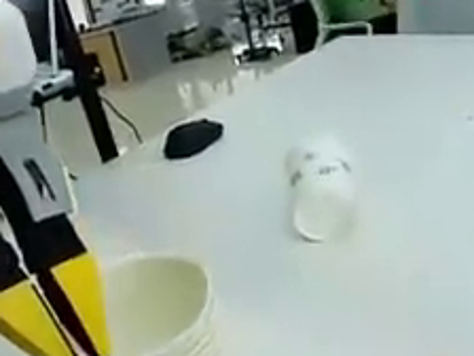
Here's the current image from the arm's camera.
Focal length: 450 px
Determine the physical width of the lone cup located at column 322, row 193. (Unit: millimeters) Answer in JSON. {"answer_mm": 56}
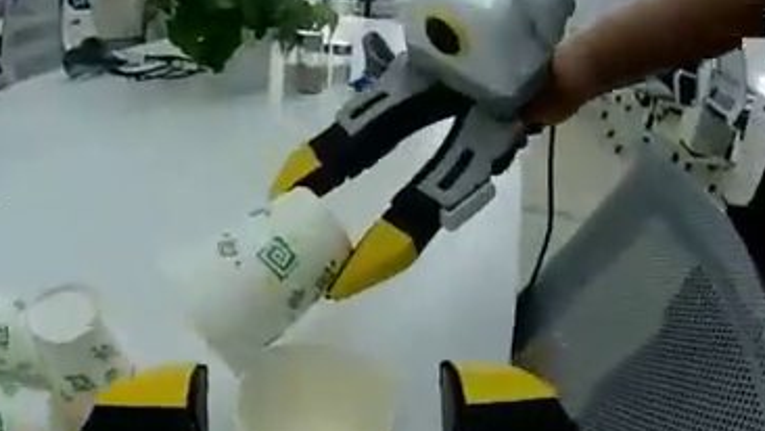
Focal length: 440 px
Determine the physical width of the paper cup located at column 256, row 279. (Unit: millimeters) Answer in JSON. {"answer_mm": 53}
